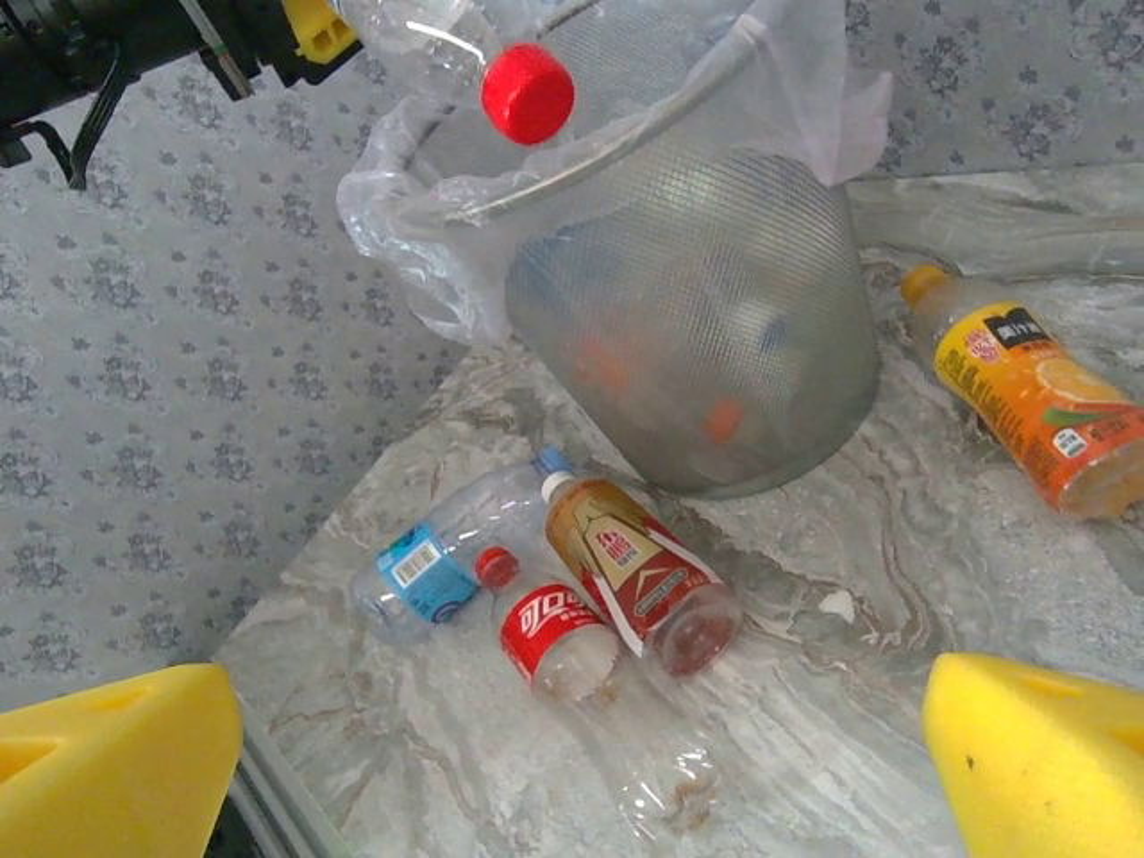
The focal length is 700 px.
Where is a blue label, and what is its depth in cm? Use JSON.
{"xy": [415, 563], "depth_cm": 52.1}
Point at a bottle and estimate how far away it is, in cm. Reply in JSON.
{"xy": [1062, 420], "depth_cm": 35.1}
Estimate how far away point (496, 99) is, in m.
0.253
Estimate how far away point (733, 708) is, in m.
0.401
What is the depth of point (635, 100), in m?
0.511
